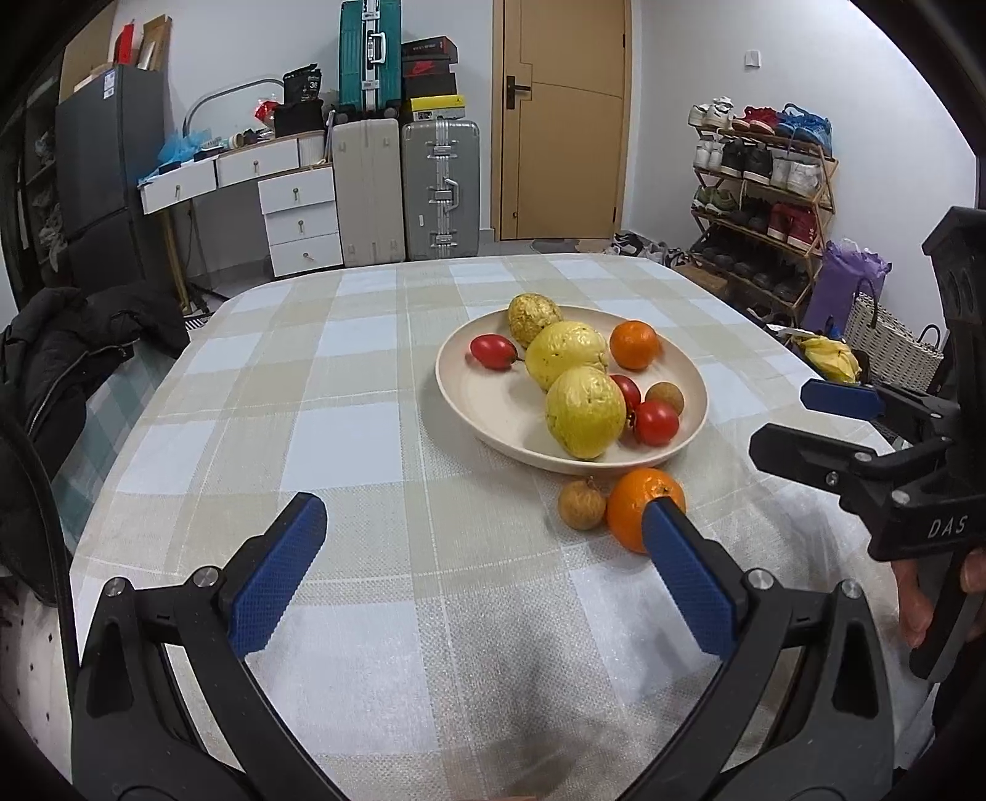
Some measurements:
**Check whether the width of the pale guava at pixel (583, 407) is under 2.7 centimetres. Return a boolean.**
False

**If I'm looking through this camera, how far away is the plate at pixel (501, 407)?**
30.8 centimetres

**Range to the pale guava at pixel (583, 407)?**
23.6 centimetres

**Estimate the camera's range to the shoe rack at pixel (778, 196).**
128.0 centimetres

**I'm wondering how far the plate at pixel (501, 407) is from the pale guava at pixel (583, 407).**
8.8 centimetres

